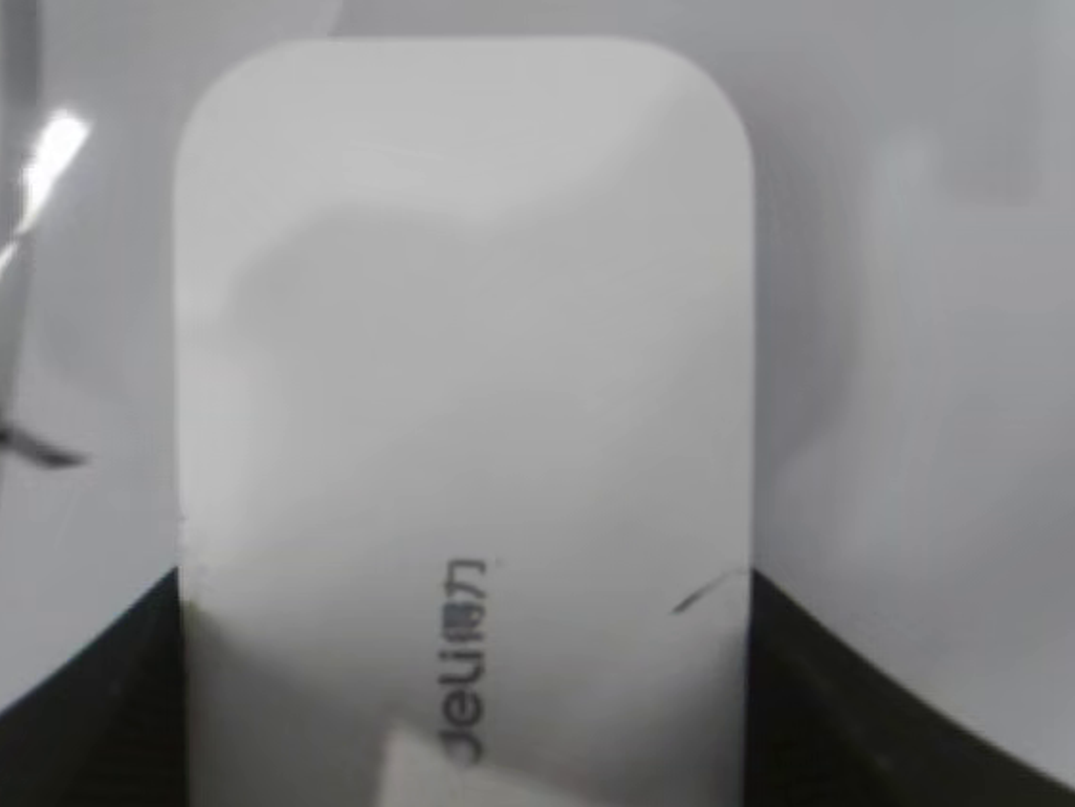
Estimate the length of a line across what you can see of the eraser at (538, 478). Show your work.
Actual size ≈ 6.3 cm
Edge pixels: (178, 478), (752, 478)
Apparent size = 752 - 178 = 574 px
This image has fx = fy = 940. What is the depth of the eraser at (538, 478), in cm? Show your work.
Depth = focal length · actual size / apparent size = 940 · 6.3 / 574 = 10.3 cm
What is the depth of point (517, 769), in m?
0.105
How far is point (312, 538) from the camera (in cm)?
10.3
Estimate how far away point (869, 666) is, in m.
0.091
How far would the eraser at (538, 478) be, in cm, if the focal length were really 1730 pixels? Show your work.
Depth = focal length · actual size / apparent size = 1730 · 6.3 / 574 = 19.0 cm
